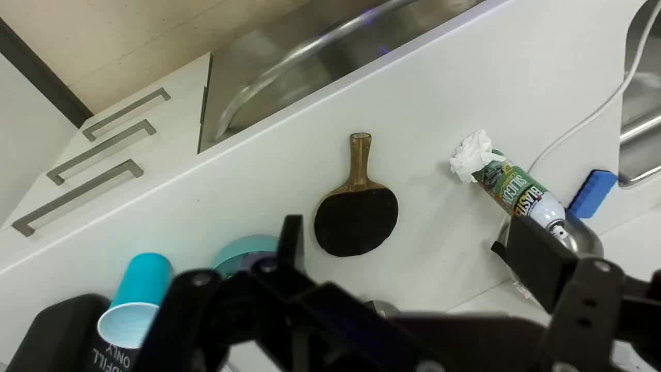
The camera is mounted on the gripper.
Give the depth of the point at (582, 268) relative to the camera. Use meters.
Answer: 0.115 meters
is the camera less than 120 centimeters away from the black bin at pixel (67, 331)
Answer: yep
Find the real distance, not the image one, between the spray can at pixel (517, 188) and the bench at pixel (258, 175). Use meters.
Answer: 0.368 meters
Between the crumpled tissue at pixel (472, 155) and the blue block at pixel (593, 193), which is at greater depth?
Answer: the blue block
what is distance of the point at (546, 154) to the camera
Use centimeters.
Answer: 64.8 centimeters
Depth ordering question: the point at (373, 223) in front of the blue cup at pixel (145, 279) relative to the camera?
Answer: nope
